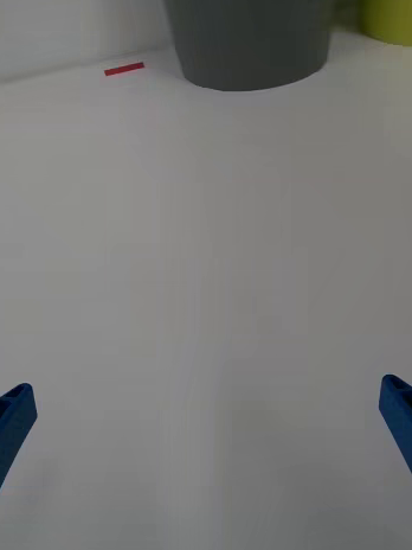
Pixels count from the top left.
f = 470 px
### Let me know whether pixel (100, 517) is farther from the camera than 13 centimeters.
yep

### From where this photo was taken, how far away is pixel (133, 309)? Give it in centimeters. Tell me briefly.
Looks like 25.7 centimeters.

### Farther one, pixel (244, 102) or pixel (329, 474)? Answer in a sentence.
Pixel (244, 102) is the more distant one.

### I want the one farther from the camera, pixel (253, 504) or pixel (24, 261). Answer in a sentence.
The farther one is pixel (24, 261).

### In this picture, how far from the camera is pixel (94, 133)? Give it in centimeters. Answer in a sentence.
I'd say 42.3 centimeters.

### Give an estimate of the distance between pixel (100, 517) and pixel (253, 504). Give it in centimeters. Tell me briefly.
Looks like 5.9 centimeters.

